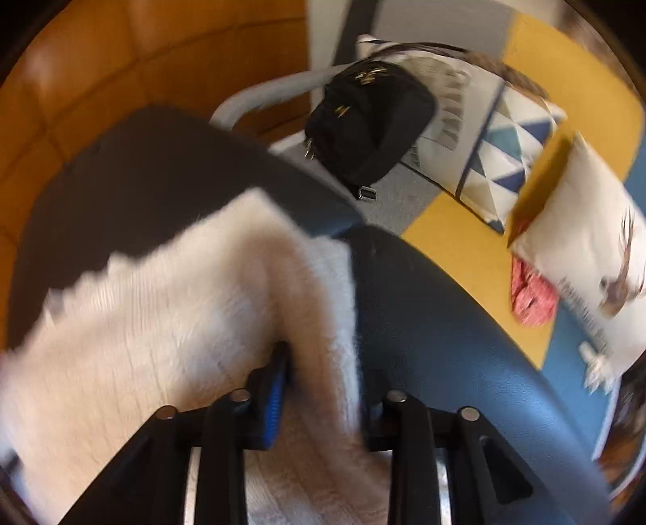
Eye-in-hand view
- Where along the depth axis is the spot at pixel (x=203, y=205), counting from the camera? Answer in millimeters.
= 215
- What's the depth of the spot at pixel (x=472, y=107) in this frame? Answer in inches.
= 12.9
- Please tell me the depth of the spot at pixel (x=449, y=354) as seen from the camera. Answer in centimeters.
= 14.0
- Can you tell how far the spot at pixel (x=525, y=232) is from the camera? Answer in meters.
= 0.392
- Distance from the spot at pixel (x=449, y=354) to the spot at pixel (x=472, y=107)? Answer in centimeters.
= 48.4
